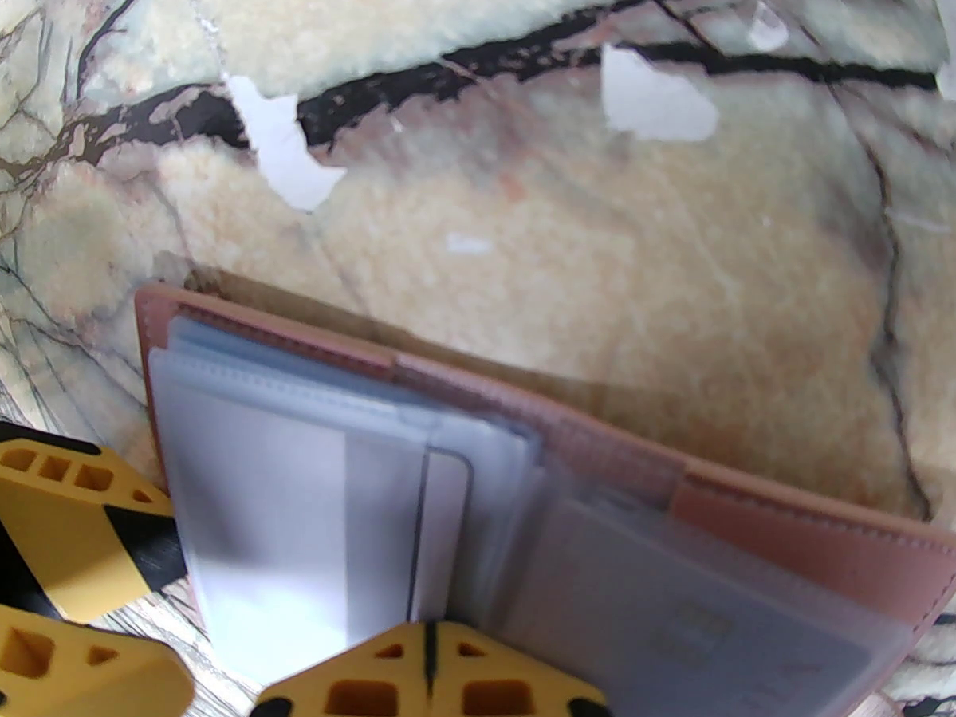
Q1. If a pan meant to centre the chip at [695, 631] went the wrong way, which edge of the view would the chip at [695, 631] drift toward, right or left?
A1. right

Q2. Suppose a fan blew on the chip at [695, 631] from the side that faces away from the centre of the picture. Which way would it get pushed, right or left?
A2. left

